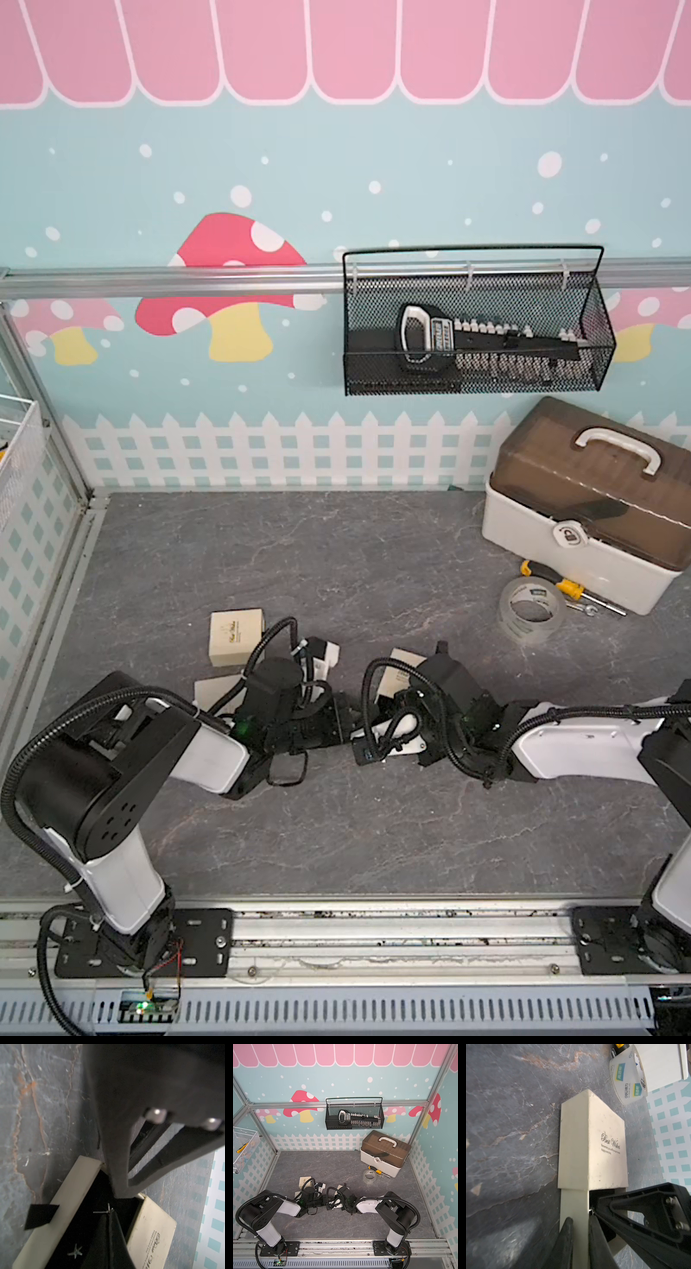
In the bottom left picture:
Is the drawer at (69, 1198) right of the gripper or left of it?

Left.

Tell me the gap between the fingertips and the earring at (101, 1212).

The earring at (101, 1212) is 0.5 inches away.

